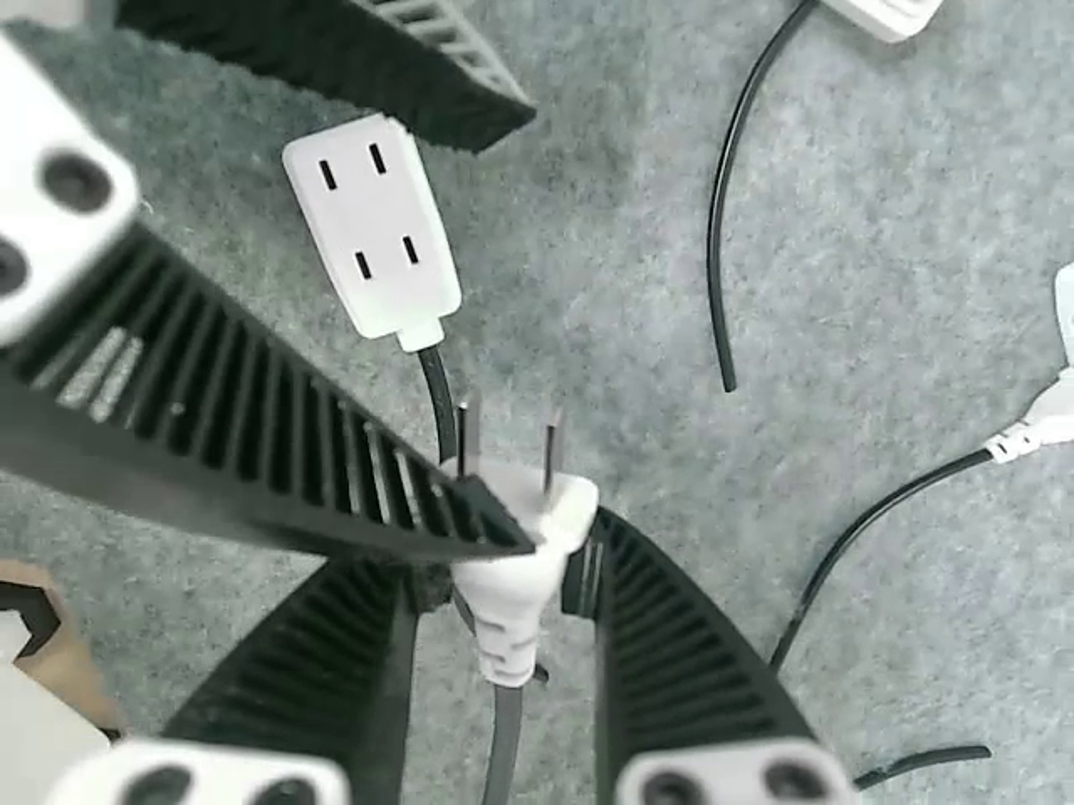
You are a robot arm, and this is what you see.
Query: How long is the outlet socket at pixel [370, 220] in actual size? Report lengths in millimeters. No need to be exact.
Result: about 56 mm
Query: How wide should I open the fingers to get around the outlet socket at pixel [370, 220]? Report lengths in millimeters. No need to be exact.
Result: about 30 mm
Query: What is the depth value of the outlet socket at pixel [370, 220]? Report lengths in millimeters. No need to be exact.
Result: about 179 mm
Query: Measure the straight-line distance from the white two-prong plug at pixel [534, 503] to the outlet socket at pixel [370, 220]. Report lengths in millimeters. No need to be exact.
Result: about 95 mm
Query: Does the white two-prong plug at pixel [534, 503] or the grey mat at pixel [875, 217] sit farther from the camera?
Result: the grey mat
